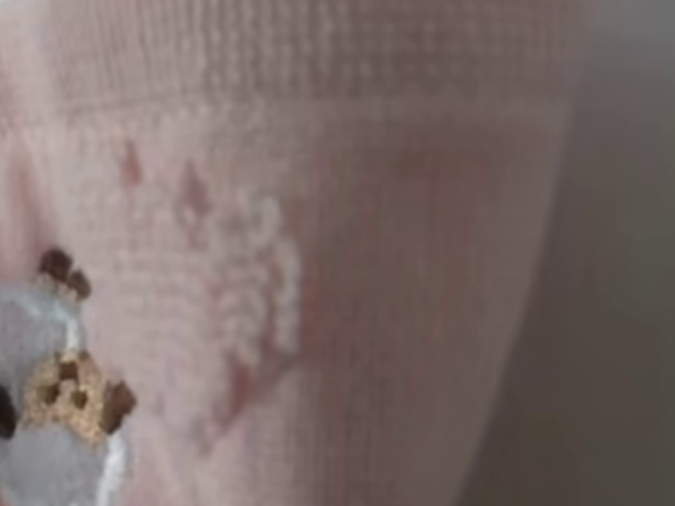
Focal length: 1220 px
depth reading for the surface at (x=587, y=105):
149 millimetres
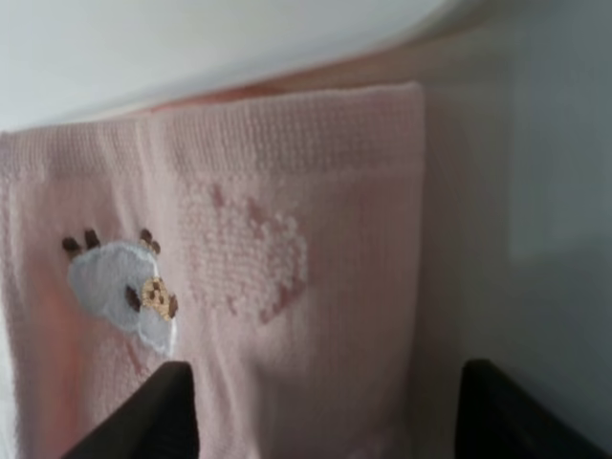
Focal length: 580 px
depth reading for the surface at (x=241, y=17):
150 millimetres
